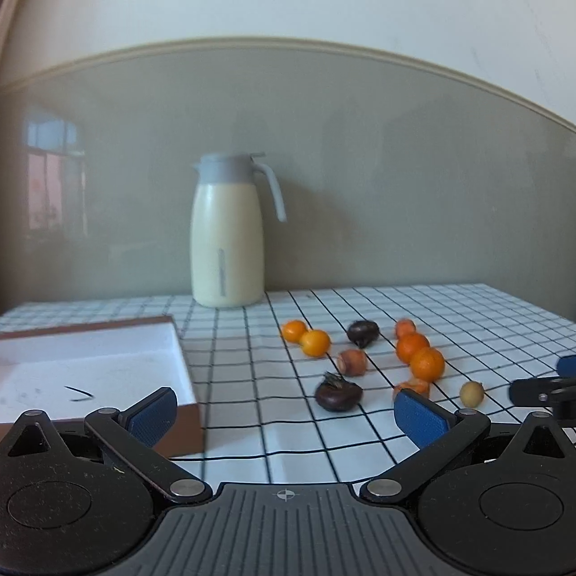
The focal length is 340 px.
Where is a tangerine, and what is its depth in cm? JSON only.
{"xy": [292, 331], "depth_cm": 43.6}
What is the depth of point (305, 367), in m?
0.382
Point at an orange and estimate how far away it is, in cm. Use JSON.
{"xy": [427, 365], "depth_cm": 32.8}
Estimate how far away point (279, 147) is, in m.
0.635
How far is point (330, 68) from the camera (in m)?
0.597
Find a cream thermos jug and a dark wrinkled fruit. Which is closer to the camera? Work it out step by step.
Cream thermos jug: pixel (227, 234), depth: about 54.4 cm
Dark wrinkled fruit: pixel (335, 393), depth: about 29.1 cm
Depths: 29.1 < 54.4
Answer: dark wrinkled fruit
